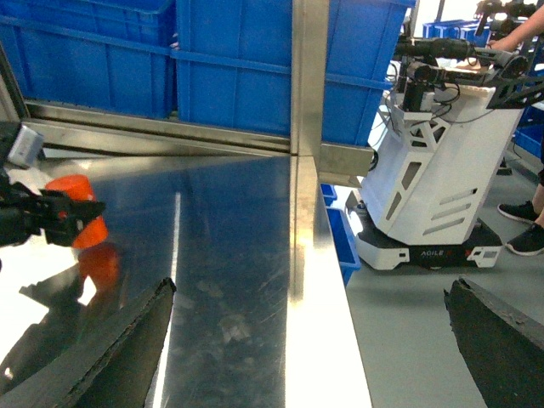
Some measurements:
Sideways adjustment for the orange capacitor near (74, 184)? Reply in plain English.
That's 10.1 in to the left.
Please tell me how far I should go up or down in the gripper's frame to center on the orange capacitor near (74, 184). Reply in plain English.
Go 4.2 in down.
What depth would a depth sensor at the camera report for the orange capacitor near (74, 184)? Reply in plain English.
Somewhere near 16.1 in.
